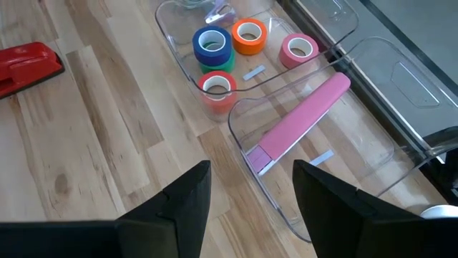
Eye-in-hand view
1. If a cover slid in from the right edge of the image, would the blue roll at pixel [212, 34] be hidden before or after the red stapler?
before
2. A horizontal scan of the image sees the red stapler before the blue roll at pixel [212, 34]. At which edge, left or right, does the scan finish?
right
